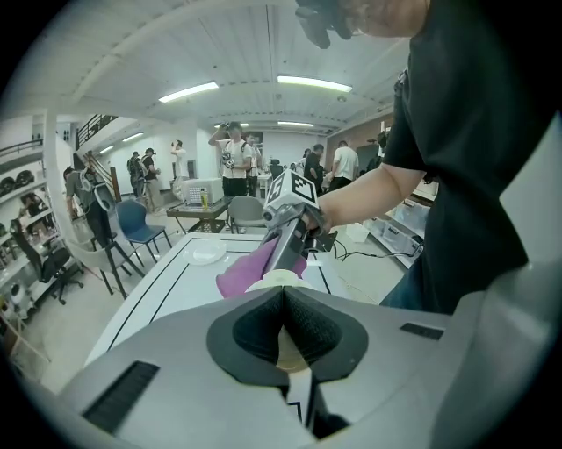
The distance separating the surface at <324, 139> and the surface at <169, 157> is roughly 7.02 m.
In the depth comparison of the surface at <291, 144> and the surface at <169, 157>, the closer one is the surface at <169, 157>.
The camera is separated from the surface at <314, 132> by 5.65 m.
